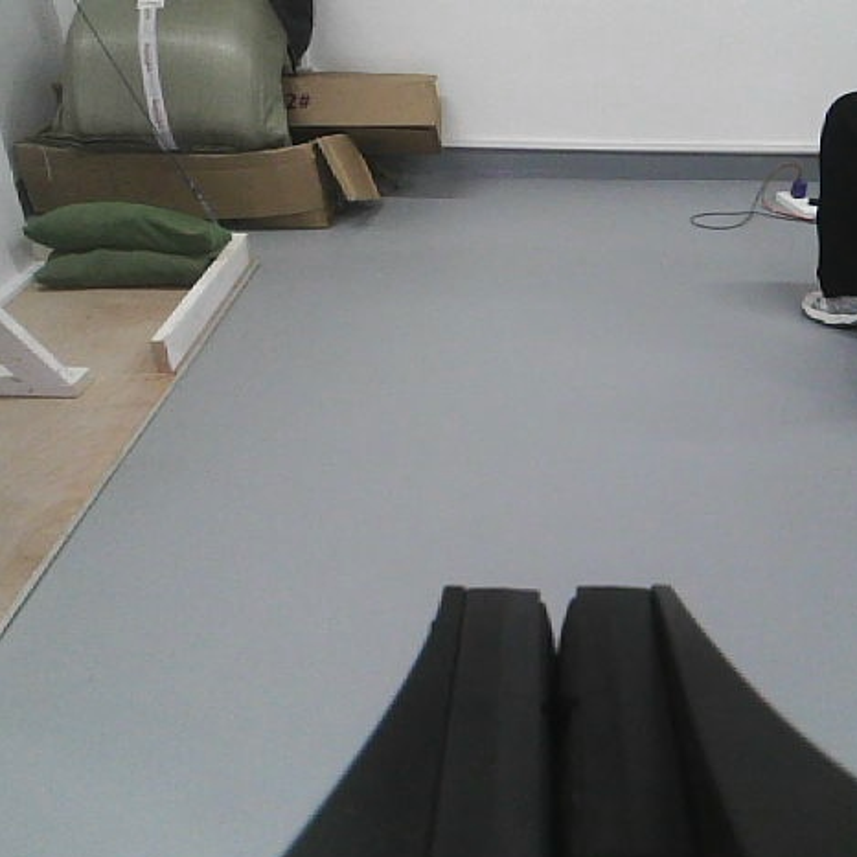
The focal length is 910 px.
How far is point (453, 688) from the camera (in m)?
0.111
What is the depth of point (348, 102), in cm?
285.9
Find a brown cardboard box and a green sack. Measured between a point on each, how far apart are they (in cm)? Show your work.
Brown cardboard box: at (392, 114), depth ≈ 285.5 cm
Green sack: at (85, 225), depth ≈ 227.2 cm
Offset in the image plane ≈ 80.2 cm
Depth offset = 285.5 − 227.2 = 58.3 cm
Total distance = √(offset in the image plane² + depth offset²) = √(80.2² + 58.3²) = 99.2 cm
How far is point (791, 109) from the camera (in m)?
3.144
